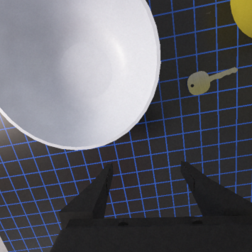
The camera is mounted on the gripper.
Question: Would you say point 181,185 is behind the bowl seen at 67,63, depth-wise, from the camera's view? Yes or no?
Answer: yes

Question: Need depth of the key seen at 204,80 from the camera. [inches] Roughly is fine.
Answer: I'd estimate 6 in.

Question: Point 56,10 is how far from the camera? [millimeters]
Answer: Estimated at 138 mm.

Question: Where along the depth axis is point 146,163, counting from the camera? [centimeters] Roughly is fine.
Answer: The depth is 19 cm.

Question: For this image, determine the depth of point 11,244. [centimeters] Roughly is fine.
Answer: Approximately 24 cm.

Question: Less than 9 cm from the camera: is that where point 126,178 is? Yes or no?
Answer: no

